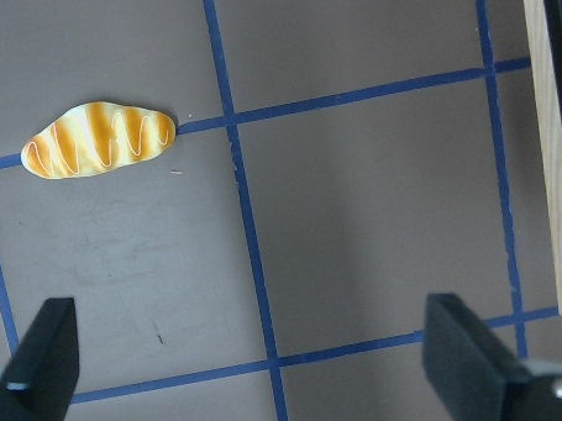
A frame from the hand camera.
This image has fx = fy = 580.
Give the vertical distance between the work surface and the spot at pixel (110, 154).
About 0.026 m.
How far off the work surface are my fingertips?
About 0.376 m.
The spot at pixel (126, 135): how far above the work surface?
About 0.025 m.
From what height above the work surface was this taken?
About 0.529 m.
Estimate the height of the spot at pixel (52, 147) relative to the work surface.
About 0.026 m.
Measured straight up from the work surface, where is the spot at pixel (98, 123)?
About 0.025 m.
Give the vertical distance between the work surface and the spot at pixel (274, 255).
About 0.000 m.
